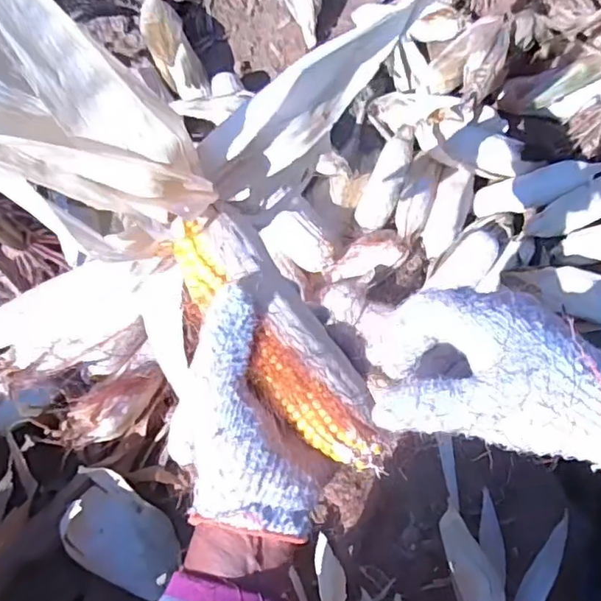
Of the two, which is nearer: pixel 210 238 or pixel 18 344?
pixel 210 238

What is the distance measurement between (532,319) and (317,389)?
11.6 cm

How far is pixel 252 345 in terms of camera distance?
0.306 m

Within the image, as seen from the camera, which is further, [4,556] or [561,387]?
[4,556]

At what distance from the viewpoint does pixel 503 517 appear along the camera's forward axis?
2.279 ft

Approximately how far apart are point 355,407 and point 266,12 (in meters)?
1.010

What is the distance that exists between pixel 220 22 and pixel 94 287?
88.2cm

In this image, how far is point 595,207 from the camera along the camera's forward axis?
2.641ft

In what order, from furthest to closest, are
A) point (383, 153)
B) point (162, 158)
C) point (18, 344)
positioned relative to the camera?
point (383, 153) > point (18, 344) > point (162, 158)

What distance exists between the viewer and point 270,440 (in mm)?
301

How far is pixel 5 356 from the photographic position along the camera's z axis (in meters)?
0.418

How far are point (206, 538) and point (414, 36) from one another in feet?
3.110

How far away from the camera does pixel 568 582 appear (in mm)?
638

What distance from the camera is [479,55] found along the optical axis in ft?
2.903

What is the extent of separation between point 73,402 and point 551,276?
64.7cm

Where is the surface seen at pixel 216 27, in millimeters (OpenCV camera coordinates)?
(-143, -484, 1119)

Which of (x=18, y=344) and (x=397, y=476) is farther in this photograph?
(x=397, y=476)

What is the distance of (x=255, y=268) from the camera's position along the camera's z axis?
0.324 m

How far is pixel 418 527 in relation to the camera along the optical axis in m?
0.706

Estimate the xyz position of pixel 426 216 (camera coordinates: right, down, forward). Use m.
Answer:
(0.189, -0.123, 0.857)

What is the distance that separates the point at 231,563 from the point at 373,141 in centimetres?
79.5

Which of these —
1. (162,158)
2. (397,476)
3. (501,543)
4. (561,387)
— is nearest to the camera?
(561,387)

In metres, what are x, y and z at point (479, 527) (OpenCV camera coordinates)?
(0.226, 0.289, 0.684)
